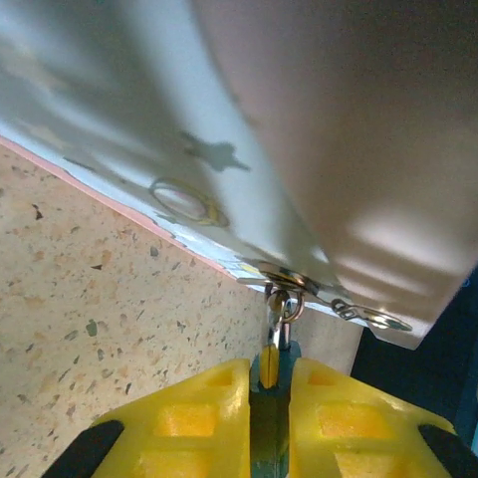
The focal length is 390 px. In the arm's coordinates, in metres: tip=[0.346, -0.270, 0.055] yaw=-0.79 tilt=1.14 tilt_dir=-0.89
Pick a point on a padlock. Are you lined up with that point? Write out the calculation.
Padlock: pixel (270, 428)
Spot straight below the gripper: (130, 325)
Gap right in the image ≈ -0.011 m, after correcting for the viewing angle (in raw pixels, the point is right of the landing spot)
Gap up in the image ≈ -0.001 m
Image right, in the arm's axes = (cos(yaw), sin(yaw)) = (cos(-0.79), sin(-0.79)) = (0.704, -0.710)
Image up, in the arm's axes = (-sin(yaw), cos(yaw)) = (0.710, 0.704)
Move = gap right * image right + gap up * image up = -0.011 * (0.704, -0.710) + (-0.001) * (0.710, 0.704) = (-0.008, 0.007) m
Target = tip + move = (0.346, -0.270) + (-0.008, 0.007) = (0.338, -0.263) m
Distance to move = sqrt((-0.008)^2 + 0.007^2) = 0.011 m
Lined up (within 0.02 m)? 0.011 < 0.02, so yes
